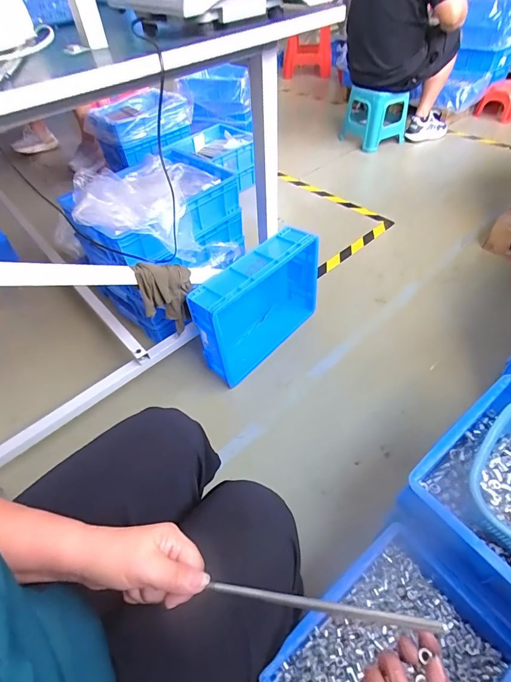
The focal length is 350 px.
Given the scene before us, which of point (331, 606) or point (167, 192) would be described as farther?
point (167, 192)

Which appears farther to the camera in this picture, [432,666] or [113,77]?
[113,77]

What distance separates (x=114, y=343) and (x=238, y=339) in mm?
707

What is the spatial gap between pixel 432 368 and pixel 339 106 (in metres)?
1.761

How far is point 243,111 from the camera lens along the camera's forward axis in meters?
1.817

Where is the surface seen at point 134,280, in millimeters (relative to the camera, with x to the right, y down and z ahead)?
(-260, -131, 750)

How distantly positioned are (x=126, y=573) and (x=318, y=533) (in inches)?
21.88

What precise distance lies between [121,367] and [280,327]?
50.4 cm

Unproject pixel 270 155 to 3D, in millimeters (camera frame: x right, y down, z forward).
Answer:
(35, -439, 827)

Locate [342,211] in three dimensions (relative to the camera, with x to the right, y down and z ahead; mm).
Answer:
(384, -568, 1533)

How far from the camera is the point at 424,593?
54.8 cm

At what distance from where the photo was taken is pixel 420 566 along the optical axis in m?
0.563

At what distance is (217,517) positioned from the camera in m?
0.417

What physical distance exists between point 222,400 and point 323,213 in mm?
990

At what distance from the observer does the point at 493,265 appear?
4.247 ft

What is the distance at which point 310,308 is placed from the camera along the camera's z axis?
3.700 ft

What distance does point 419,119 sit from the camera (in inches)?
72.09

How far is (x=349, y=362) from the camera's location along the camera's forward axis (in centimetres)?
101.7

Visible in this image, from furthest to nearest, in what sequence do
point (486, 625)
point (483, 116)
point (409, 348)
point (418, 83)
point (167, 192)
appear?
point (483, 116), point (418, 83), point (409, 348), point (167, 192), point (486, 625)

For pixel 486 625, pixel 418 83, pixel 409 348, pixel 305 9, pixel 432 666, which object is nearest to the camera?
pixel 432 666

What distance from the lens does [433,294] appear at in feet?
3.884

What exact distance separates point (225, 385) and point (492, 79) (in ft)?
7.594

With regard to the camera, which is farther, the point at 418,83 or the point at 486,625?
the point at 418,83
